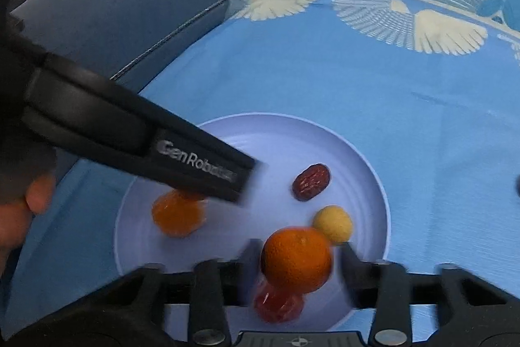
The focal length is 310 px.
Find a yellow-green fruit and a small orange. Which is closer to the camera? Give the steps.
Yellow-green fruit: pixel (331, 221), depth ≈ 20.4 cm
Small orange: pixel (297, 257), depth ≈ 11.8 cm
Depths: 11.8 < 20.4
Closer to the camera: small orange
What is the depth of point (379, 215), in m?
0.207
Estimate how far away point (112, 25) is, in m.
0.266
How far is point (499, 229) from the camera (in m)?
0.217
